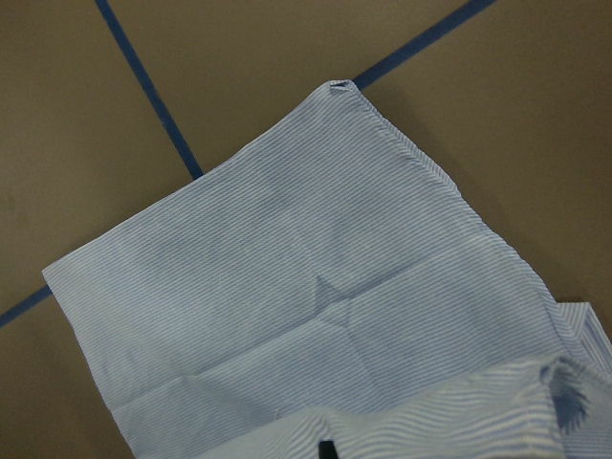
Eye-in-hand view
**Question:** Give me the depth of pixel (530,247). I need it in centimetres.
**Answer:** The camera sees pixel (530,247) at a depth of 28.4 cm.

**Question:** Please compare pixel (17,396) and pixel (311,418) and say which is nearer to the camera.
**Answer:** In this photo, of pixel (17,396) and pixel (311,418), the one closer to the camera is pixel (311,418).

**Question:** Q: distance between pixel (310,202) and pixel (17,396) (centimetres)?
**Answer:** The direct distance between pixel (310,202) and pixel (17,396) works out to 33.5 cm.

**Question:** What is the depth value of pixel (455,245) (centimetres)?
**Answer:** Measured from the camera, pixel (455,245) is 28.8 cm away.

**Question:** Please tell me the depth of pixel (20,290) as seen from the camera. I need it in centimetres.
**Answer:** The camera is separated from pixel (20,290) by 40.4 cm.

